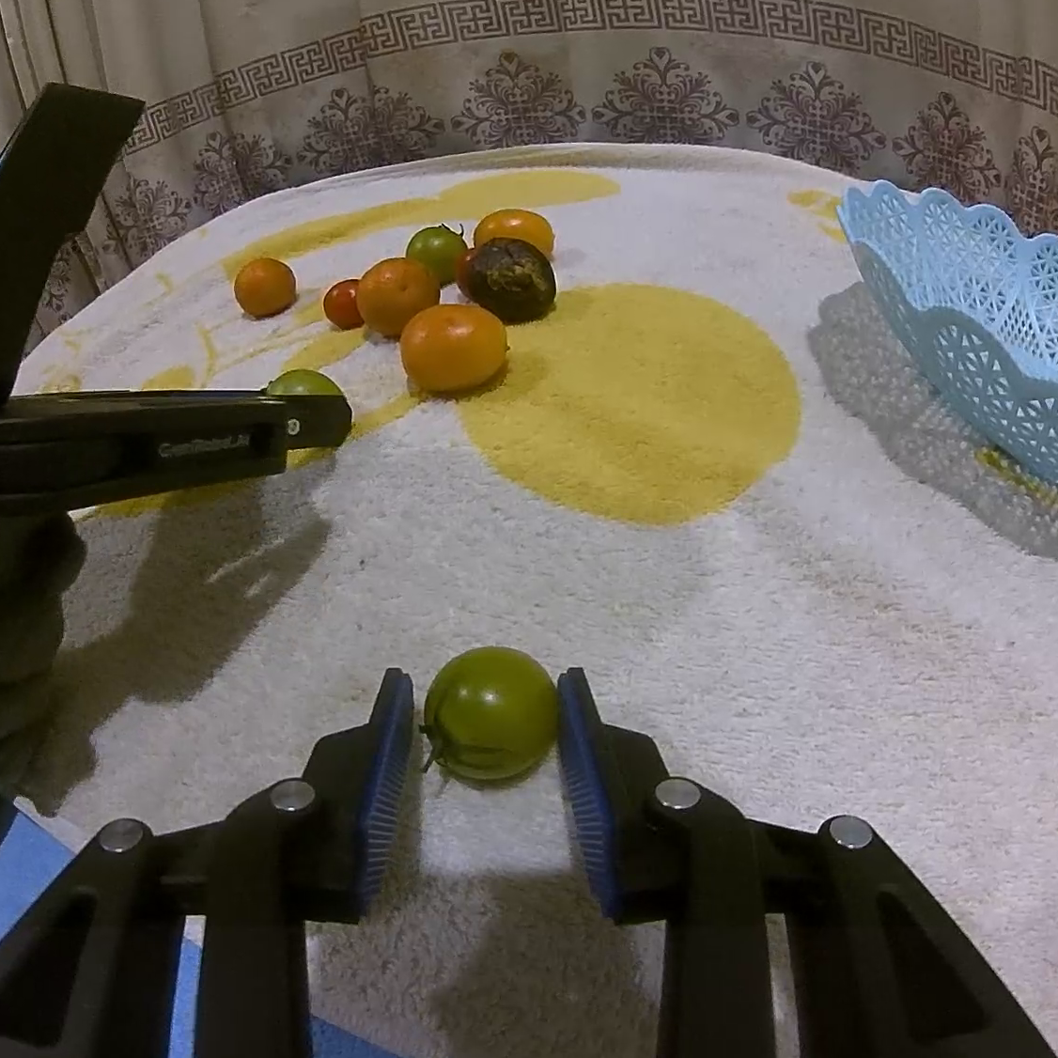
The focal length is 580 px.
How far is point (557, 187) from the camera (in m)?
0.391
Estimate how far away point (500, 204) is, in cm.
37.1
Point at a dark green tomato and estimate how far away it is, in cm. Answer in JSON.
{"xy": [509, 276], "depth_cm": 23.7}
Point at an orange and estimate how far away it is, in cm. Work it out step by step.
Pixel: (451, 344)
Endpoints: (400, 348), (507, 348)
Size in pixels = 507 - 400 = 107 px
Physical size ≈ 4.1 cm
Distance from the camera = focal length · physical size / size in pixels = 580 · 4.1 / 107 = 22.2 cm
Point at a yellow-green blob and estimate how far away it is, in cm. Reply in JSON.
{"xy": [645, 403], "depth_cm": 19.6}
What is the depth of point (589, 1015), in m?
0.083
